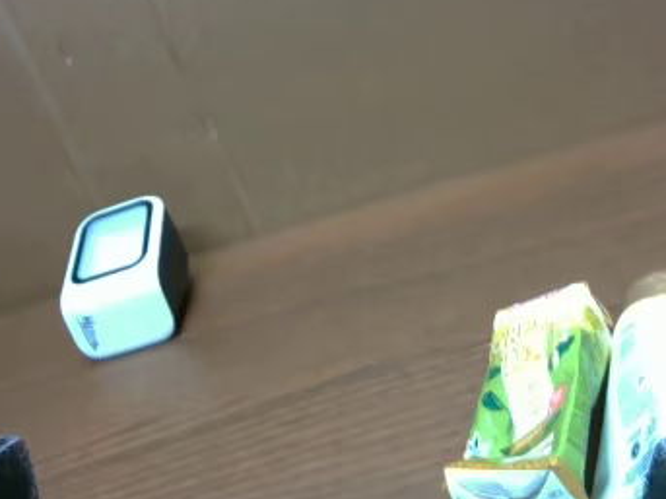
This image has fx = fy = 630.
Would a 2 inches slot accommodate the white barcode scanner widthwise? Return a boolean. false
